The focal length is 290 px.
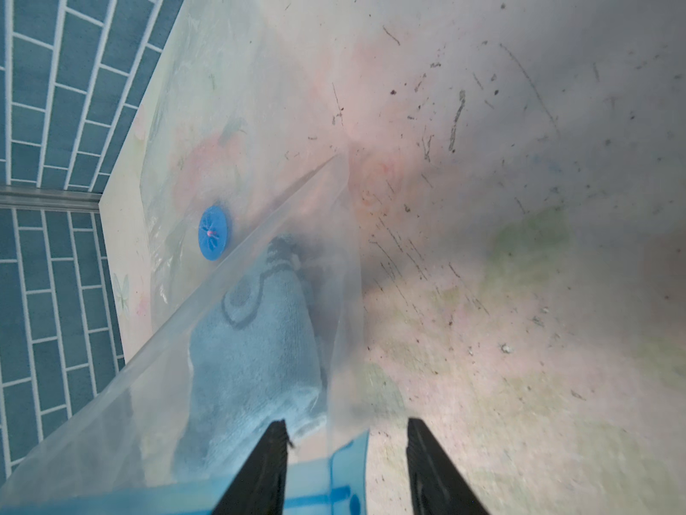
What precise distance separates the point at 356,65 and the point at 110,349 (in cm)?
72.7

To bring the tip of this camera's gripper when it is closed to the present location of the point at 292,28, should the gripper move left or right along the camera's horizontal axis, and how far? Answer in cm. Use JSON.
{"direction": "left", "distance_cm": 3.9}

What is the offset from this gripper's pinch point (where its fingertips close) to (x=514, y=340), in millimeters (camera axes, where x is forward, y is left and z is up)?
(49, -85, 16)

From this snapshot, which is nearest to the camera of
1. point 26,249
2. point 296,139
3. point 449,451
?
point 449,451

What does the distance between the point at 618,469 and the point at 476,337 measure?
0.071 m

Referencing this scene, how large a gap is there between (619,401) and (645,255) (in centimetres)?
5.6

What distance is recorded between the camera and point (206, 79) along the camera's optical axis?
12.53 inches

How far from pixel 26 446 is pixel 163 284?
15.63 inches

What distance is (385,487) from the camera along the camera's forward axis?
7.59 inches

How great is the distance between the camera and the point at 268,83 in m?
0.253

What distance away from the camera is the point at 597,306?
123mm

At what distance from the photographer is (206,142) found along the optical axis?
32.5cm

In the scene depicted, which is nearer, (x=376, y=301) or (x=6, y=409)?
(x=376, y=301)

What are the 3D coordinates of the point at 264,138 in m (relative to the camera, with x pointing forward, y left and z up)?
(0.260, 0.070, 0.098)

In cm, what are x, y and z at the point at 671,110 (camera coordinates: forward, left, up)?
(10.9, -12.0, 5.0)

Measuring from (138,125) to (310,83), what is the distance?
1.265 ft

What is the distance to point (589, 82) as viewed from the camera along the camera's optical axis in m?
0.123

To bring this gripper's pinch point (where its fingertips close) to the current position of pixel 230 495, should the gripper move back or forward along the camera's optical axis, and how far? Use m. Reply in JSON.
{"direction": "back", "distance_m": 0.030}

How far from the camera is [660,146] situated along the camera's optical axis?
0.111 meters

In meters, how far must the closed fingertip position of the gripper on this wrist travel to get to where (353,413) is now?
0.120

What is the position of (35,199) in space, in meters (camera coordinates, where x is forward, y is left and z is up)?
(0.586, 0.631, 0.110)

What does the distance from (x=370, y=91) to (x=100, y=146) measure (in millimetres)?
603

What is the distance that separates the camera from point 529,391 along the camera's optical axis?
5.48 inches

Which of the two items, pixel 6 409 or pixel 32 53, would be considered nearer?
pixel 32 53

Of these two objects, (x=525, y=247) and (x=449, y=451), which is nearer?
(x=525, y=247)

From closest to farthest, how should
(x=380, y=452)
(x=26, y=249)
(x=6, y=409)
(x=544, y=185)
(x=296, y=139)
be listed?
(x=544, y=185) < (x=380, y=452) < (x=296, y=139) < (x=6, y=409) < (x=26, y=249)

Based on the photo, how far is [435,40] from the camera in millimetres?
162
